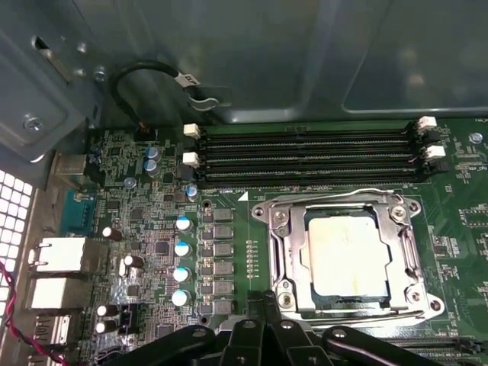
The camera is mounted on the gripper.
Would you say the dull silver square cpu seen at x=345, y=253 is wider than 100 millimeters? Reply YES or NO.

NO

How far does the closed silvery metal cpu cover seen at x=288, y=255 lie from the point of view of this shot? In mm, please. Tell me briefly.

Around 169 millimeters.

